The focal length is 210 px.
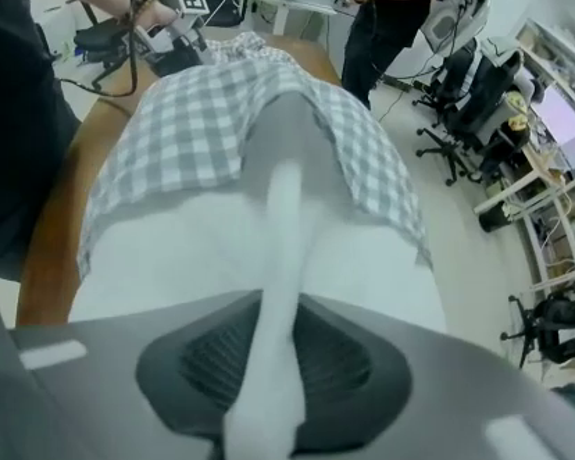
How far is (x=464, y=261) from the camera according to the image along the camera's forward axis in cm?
145.6

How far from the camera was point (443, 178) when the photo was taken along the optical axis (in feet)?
5.84

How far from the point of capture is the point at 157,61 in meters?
0.32

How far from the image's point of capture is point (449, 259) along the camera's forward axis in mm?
1435

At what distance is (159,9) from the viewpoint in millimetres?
228

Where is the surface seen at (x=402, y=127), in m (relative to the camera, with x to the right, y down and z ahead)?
(1.283, -1.088, 1.957)

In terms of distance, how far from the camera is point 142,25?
23.6 centimetres

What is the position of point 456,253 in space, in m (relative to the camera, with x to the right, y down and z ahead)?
(1.365, 0.245, 1.470)

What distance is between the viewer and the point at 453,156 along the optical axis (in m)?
1.75

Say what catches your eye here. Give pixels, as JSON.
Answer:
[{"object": "checked case", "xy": [218, 116]}]

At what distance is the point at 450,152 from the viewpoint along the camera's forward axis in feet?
5.71
